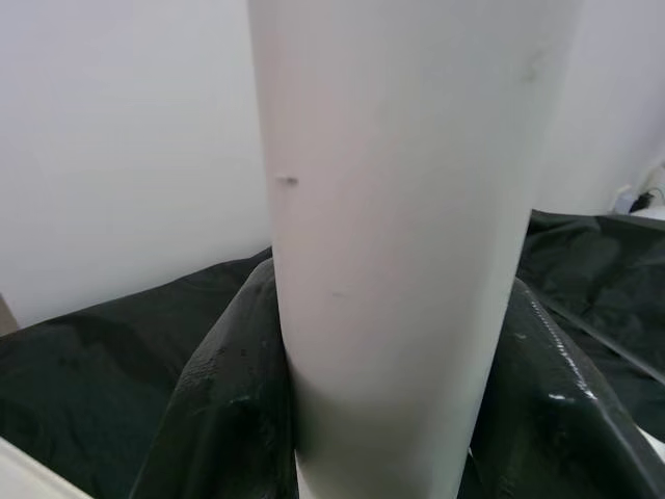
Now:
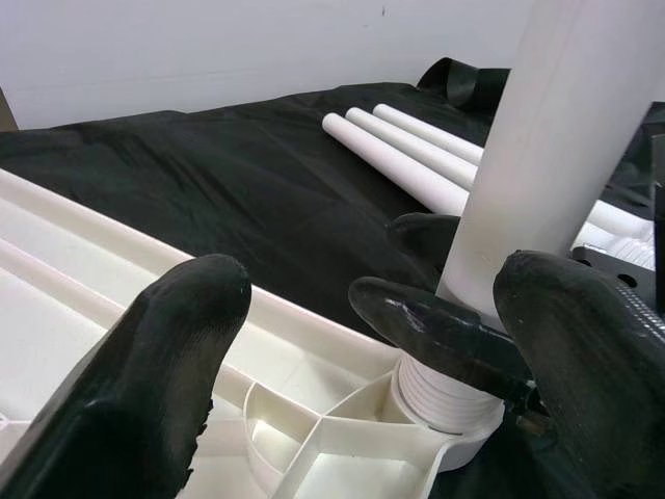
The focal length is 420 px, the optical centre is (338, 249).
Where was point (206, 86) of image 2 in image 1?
[203, 254]
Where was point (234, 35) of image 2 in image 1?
[229, 202]
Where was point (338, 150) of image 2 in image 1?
hidden
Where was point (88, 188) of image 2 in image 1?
[89, 420]
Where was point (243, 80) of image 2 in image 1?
[241, 239]
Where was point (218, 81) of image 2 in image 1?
[216, 246]
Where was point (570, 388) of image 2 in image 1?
on the gripper
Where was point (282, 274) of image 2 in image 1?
out of view
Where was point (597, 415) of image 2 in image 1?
on the gripper
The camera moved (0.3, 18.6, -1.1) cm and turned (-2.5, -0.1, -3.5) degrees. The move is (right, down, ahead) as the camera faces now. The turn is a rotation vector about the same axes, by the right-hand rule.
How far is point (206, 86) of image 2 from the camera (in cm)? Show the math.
In image 1: (203, 254)
Lens distortion: small
Without the rotation = (203, 254) rotated by (2.5, 0.1, 3.5) degrees = (204, 227)
Parallax in y = 227 - 86 = 141 px
Pixels from centre = 227 - 249 = -22 px
Depth = (focal length * move down - pixels from centre * move ahead) / parallax = (420 * 18.6 - (-22) * (-1.1)) / 141 = (7812 - 24.2) / 141 = 7787.8 / 141 = 55.2 cm
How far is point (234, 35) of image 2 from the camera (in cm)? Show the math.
In image 1: (229, 202)
Lens distortion: small
Without the rotation = (229, 202) rotated by (2.5, 0.1, 3.5) degrees = (233, 177)
Parallax in y = 177 - 35 = 142 px
Pixels from centre = 177 - 249 = -72 px
Depth = (focal length * move down - pixels from centre * move ahead) / parallax = (420 * 18.6 - (-72) * (-1.1)) / 142 = (7812 - 79.2) / 142 = 7732.8 / 142 = 54.5 cm
